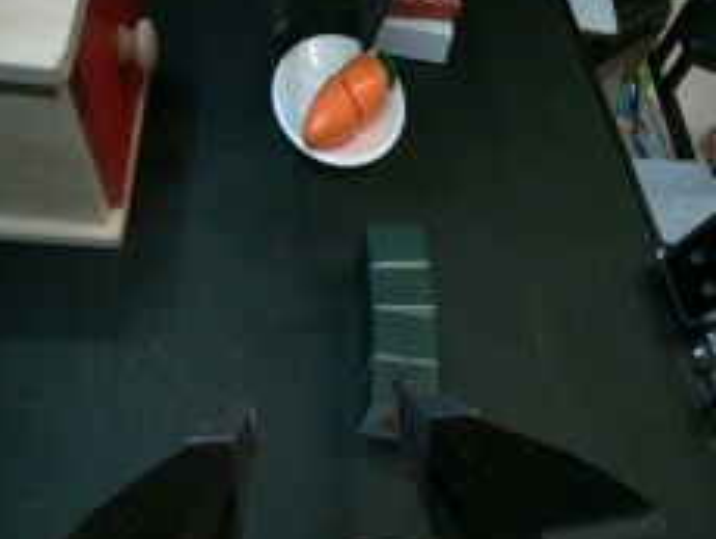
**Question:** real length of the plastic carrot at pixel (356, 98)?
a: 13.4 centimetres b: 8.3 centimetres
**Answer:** b: 8.3 centimetres

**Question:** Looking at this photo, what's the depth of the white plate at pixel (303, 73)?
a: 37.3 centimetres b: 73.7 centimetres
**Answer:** a: 37.3 centimetres

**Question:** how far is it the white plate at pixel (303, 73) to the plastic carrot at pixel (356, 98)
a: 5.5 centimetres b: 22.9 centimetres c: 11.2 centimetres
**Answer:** a: 5.5 centimetres

